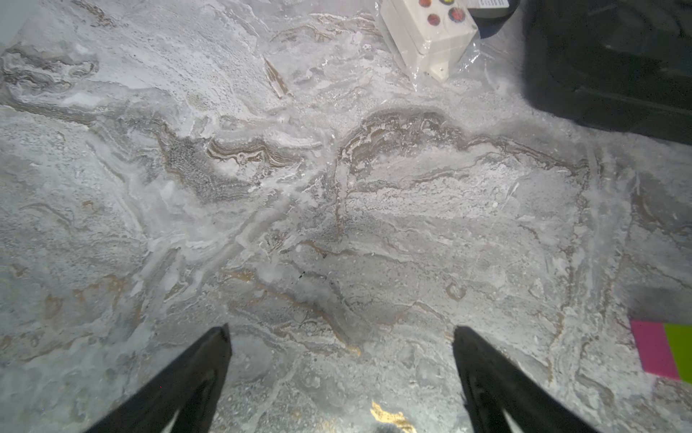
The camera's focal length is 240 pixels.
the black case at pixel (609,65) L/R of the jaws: right
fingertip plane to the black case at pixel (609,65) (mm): 134
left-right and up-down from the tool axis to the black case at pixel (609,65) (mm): right: 193; up: 93
